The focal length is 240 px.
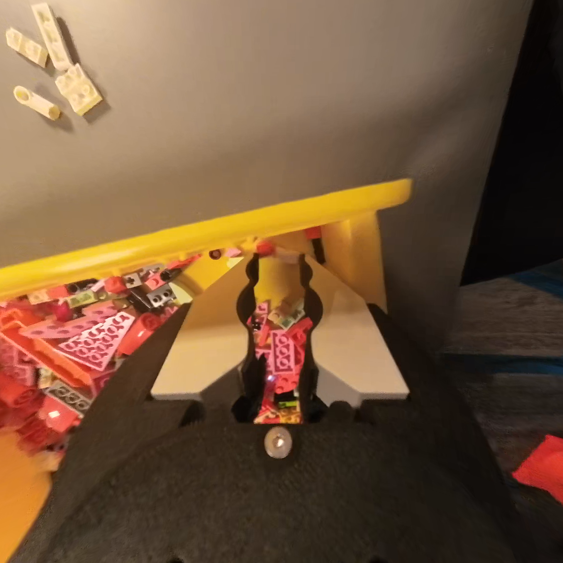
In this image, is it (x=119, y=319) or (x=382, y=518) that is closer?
(x=382, y=518)

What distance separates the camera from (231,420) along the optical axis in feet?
0.189

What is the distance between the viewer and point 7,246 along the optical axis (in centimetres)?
15.0

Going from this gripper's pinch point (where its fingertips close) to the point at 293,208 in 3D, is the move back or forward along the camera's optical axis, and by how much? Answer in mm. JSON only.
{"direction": "back", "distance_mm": 100}

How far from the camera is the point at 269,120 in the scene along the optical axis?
0.134m

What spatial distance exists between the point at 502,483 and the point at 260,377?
0.466ft

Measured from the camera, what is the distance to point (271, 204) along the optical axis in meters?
0.148

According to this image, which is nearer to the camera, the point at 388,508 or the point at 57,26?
the point at 388,508

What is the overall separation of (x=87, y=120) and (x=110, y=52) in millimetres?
36

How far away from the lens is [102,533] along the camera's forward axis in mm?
39

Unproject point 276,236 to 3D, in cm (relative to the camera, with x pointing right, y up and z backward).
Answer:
(-0.3, 2.9, -15.2)

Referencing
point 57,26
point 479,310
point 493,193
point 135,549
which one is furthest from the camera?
point 479,310

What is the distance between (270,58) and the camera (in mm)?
126

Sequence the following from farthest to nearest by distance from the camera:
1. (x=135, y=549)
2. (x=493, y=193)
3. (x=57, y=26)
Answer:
(x=493, y=193)
(x=57, y=26)
(x=135, y=549)

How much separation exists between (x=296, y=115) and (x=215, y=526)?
0.166 m

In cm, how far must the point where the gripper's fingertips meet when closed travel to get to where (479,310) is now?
109.9

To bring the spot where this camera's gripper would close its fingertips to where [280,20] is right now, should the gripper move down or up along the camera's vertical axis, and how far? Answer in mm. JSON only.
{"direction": "up", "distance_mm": 119}

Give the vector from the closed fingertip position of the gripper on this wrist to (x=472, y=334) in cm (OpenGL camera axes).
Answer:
(77.1, -23.0, -80.0)

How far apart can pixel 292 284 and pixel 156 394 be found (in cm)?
11.2

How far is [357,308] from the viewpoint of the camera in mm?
93

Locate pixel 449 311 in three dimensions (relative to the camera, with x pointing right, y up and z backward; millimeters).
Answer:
(124, -22, -174)

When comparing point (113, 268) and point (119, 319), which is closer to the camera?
point (113, 268)

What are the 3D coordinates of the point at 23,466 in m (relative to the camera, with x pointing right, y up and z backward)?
(-0.205, -0.146, -0.187)

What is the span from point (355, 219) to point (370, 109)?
78 millimetres

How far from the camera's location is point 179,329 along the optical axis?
83 mm

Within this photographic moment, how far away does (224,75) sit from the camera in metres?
0.128

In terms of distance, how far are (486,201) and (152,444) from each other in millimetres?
249
